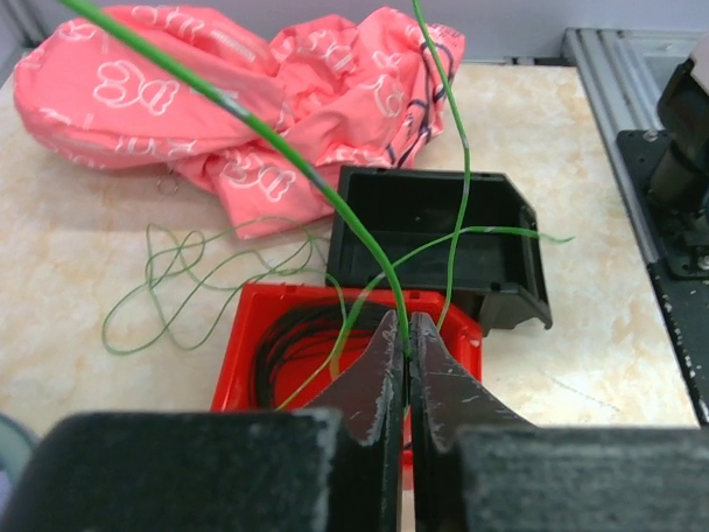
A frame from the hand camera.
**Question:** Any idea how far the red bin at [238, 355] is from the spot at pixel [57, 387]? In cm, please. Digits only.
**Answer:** 18

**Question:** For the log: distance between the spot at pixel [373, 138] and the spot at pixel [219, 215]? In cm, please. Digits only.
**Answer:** 17

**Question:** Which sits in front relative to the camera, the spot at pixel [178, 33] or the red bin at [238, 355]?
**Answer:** red bin at [238, 355]

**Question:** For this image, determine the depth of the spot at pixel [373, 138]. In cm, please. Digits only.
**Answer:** 45

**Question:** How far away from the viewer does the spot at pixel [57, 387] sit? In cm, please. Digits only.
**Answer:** 42

